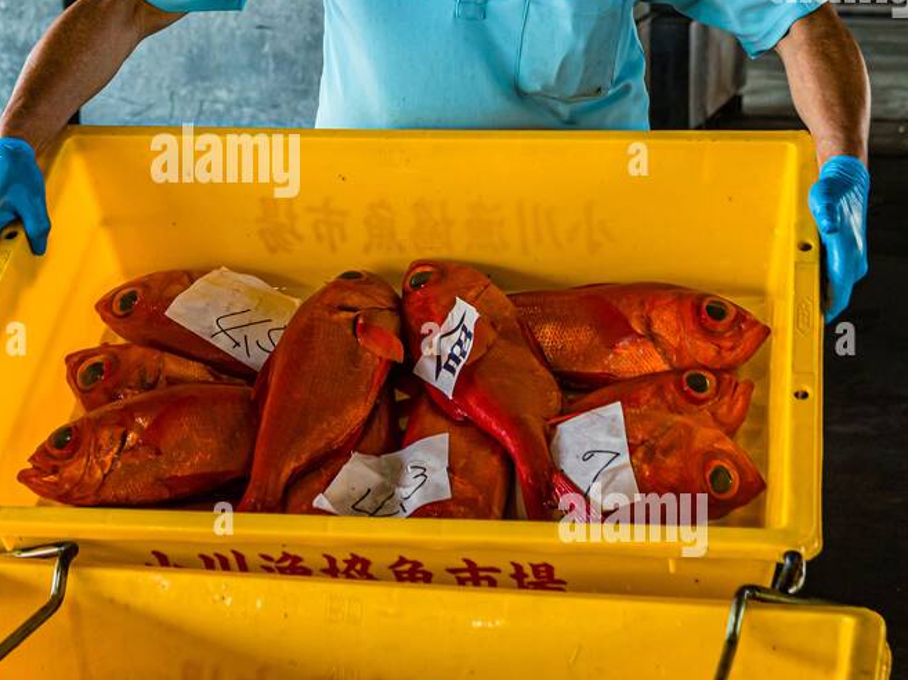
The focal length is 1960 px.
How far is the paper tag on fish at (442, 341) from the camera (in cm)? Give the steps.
Edge pixels: (460, 297), (437, 391)
Actual span: about 12.1 cm
Span in the image = sqrt((460 - 437)^2 + (391 - 297)^2) = 97 px
Depth = focal length * actual span / span in the image = 1960 * 12.1 / 97 = 244.5 cm
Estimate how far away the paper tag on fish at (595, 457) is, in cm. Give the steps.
Edge pixels: (582, 411), (602, 513)
Actual span: about 12.3 cm
Span in the image = sqrt((602 - 582)^2 + (513 - 411)^2) = 104 px
Depth = focal length * actual span / span in the image = 1960 * 12.3 / 104 = 231.8 cm
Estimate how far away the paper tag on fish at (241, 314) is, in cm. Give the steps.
Edge pixels: (180, 292), (274, 348)
Actual span: about 15.0 cm
Span in the image = sqrt((274 - 180)^2 + (348 - 292)^2) = 109 px
Depth = focal length * actual span / span in the image = 1960 * 15.0 / 109 = 269.7 cm
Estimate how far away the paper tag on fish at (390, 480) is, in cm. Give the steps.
Edge pixels: (313, 501), (449, 469)
Actual span: about 16.7 cm
Span in the image = sqrt((449 - 313)^2 + (501 - 469)^2) = 140 px
Depth = focal length * actual span / span in the image = 1960 * 16.7 / 140 = 233.8 cm
